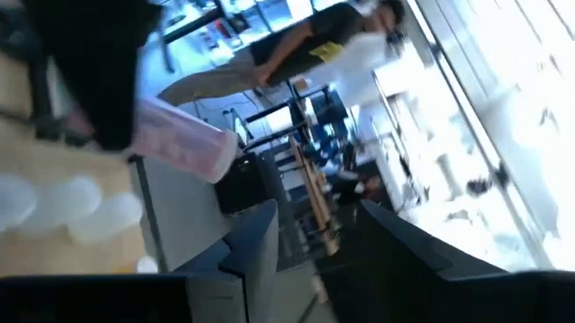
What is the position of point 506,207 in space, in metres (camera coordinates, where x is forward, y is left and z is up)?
(2.951, -2.251, -0.478)

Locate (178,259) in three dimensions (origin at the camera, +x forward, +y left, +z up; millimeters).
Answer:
(2005, 738, -665)

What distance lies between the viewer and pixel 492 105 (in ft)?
9.63

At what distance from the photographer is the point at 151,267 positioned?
270mm

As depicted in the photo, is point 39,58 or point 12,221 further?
point 39,58

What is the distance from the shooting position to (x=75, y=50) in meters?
0.11

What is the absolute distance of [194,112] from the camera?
3.04 meters

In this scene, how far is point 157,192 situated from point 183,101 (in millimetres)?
659

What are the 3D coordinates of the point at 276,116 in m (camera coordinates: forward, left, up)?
(3.911, 0.141, 0.591)

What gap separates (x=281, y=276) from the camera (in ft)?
12.02

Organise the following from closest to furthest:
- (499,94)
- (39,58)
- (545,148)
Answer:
(39,58), (545,148), (499,94)

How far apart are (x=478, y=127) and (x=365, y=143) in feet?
4.52

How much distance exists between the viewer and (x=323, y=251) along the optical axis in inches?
120.64

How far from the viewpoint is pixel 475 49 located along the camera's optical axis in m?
2.94

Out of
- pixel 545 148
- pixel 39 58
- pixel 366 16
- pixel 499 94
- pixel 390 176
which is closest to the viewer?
pixel 39 58

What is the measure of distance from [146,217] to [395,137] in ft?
10.44

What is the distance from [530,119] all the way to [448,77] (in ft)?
2.81

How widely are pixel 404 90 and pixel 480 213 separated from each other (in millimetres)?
1800

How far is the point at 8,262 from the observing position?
0.726ft

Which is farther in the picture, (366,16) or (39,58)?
(366,16)

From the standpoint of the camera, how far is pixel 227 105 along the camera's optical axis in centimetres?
399.4

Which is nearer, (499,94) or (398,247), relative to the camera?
(398,247)

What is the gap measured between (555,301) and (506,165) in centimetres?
350.8
